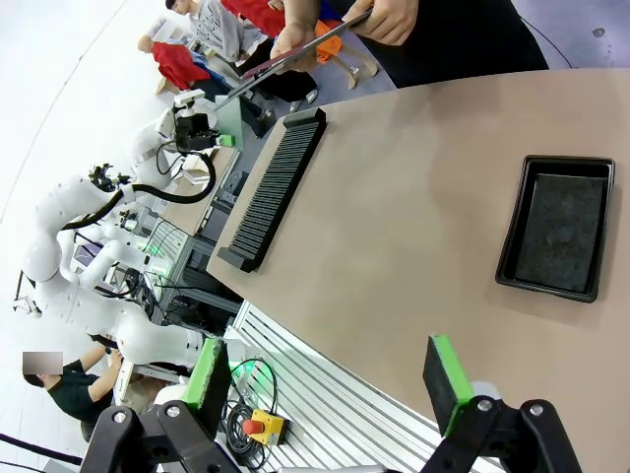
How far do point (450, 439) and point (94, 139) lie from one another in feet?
16.62

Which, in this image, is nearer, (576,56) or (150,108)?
(576,56)

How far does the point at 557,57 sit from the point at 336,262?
68.44 inches

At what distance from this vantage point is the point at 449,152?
58.2 cm

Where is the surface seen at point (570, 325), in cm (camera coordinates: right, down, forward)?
(29.7, 9.6, 33.3)

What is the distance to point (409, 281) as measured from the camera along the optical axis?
0.55 metres

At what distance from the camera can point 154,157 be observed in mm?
823

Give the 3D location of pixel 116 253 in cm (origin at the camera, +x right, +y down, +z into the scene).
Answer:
(-114.8, 5.5, 181.0)

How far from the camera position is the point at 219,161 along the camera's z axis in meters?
2.10

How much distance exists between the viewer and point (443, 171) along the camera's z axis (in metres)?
0.58

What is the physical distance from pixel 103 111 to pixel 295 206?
4.43m

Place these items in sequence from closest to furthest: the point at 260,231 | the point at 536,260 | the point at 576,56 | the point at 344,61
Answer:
the point at 536,260
the point at 260,231
the point at 576,56
the point at 344,61

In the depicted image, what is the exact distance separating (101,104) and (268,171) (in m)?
4.26

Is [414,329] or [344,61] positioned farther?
[344,61]

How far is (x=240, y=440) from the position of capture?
2.913 ft

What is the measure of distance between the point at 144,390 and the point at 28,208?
3.28 m

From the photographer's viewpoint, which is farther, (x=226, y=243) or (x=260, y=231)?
(x=226, y=243)

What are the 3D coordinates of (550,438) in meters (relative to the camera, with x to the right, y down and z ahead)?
(0.063, 0.053, 0.071)

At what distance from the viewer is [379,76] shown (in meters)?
2.58

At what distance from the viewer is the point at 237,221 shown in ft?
3.54

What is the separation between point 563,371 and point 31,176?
5.20m

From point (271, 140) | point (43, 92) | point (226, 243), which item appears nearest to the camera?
point (226, 243)

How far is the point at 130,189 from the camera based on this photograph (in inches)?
33.62
